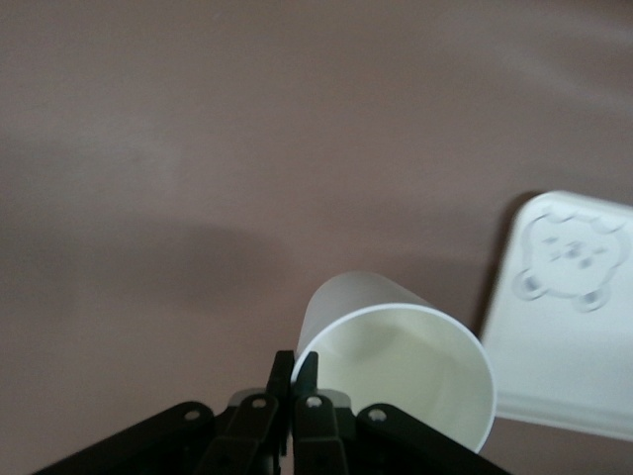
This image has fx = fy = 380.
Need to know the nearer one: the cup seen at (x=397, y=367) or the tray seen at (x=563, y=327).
The cup.
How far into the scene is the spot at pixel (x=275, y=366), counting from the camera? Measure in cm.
14.8 centimeters.
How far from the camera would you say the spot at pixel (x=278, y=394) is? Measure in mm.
128 millimeters.
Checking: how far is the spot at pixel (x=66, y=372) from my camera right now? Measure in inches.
14.1 inches.
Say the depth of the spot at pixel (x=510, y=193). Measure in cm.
35.4 centimeters.
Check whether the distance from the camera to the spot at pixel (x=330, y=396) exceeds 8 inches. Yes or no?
No.
